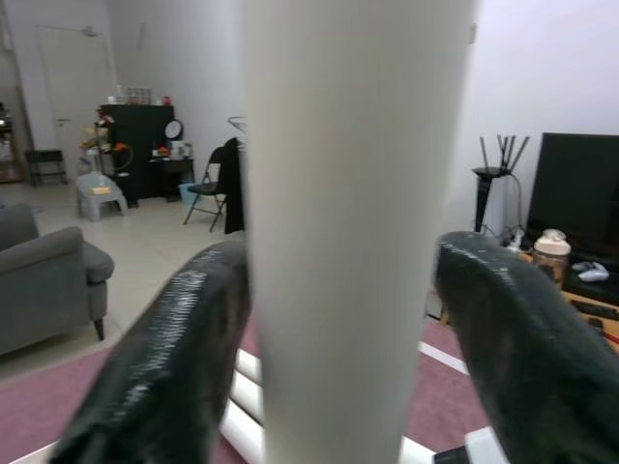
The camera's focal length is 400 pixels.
**Question:** Where along the depth axis is the spot at column 207, row 279, counting from the camera? Tell me briefly.
**Answer:** Depth: 0.073 metres.

**Question:** I need to know: is the white tube seen at column 348, row 222 over 0.03 metres from the camera? Answer yes or no.
**Answer:** yes

**Question:** what depth is the spot at column 385, row 207 at
Answer in a sentence.
**Answer:** The camera is 0.062 metres from the spot at column 385, row 207.

**Question:** What's the straight distance from the spot at column 385, row 207 over to the white tube seen at column 348, row 222? Tell me briefly.
**Answer:** Looks like 0.006 metres.

**Question:** Of the spot at column 239, row 267 and the spot at column 350, row 145, which sits deeper in the scene? Answer in a sentence.
**Answer:** I think the spot at column 239, row 267.

